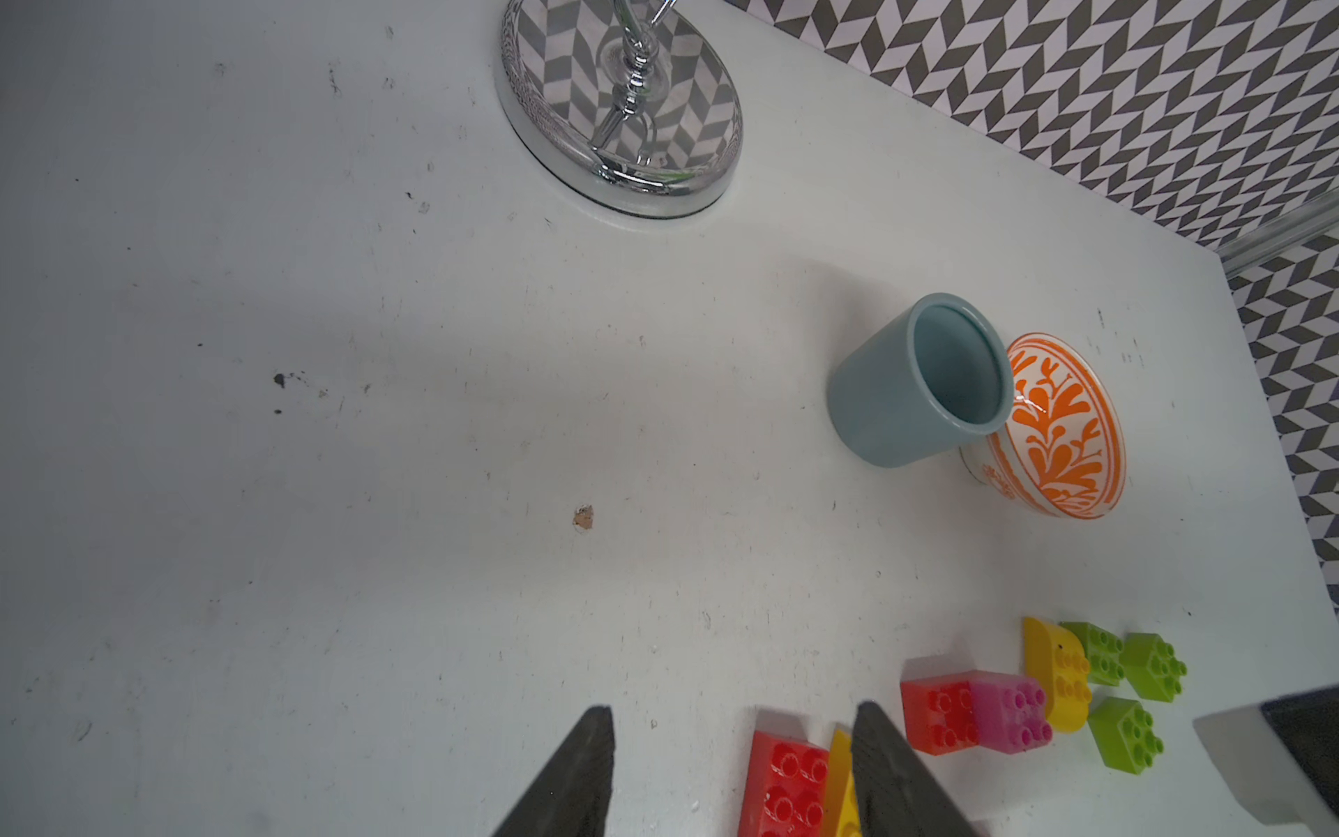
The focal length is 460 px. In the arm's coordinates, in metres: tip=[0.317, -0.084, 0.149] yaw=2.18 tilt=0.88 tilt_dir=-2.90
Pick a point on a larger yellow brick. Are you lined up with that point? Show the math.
Larger yellow brick: pixel (1056, 674)
Spot straight below the gripper: (595, 666)
Offset right in the picture ≈ 0.285 m
Offset up in the picture ≈ -0.011 m
Picture right, in the arm's axes = (cos(yaw), sin(yaw)) = (cos(2.18), sin(2.18)) = (-0.572, 0.820)
Picture up, in the arm's axes = (-sin(yaw), cos(yaw)) = (-0.820, -0.572)
Move = offset right × picture right + offset up × picture up = 0.285 × (-0.572, 0.820) + (-0.011) × (-0.820, -0.572) = (-0.154, 0.240) m
Goal = tip + move = (0.317, -0.084) + (-0.154, 0.240) = (0.163, 0.156) m
Distance to move = √((-0.154)² + 0.240²) = 0.285 m
Lined up (within 0.02 m)? 0.285 ≥ 0.02, so no
